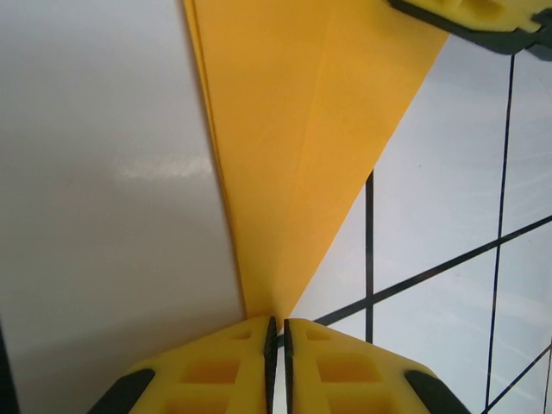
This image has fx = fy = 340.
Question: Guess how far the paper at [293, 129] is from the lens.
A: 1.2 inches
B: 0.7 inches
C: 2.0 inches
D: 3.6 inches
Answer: D

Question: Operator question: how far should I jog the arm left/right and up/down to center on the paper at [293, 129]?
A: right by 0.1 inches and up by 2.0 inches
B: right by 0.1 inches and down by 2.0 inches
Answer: A

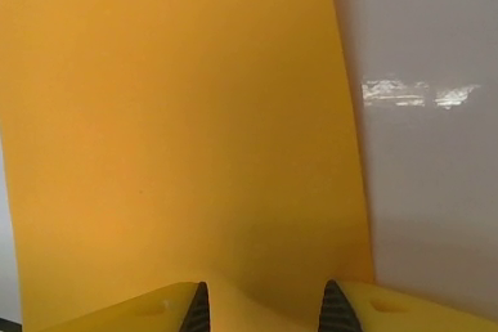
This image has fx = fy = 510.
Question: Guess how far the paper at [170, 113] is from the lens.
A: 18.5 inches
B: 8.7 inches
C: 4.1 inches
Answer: C

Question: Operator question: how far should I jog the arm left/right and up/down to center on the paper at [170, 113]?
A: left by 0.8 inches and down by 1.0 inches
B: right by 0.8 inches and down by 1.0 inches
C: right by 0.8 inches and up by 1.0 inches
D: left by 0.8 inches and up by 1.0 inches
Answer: D

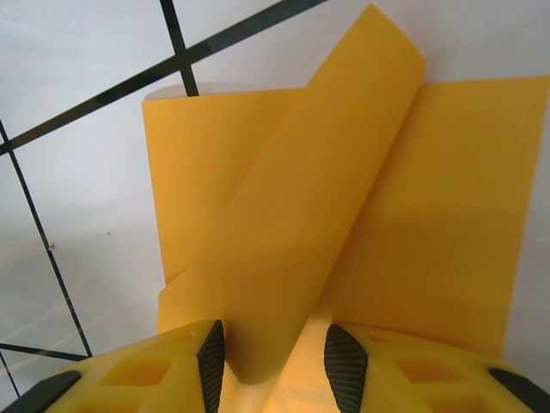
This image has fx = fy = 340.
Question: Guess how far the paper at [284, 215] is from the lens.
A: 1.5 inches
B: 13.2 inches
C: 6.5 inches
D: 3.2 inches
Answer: D

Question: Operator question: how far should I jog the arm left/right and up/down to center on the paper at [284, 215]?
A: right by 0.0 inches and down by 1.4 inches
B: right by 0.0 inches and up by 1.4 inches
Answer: B

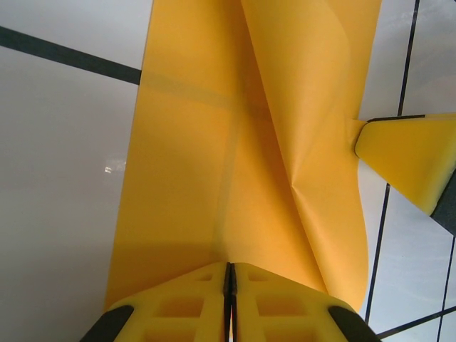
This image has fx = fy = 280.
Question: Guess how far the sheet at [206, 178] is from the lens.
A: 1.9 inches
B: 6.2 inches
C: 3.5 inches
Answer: C

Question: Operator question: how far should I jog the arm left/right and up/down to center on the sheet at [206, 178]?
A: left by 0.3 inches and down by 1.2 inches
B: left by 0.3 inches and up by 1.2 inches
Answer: B

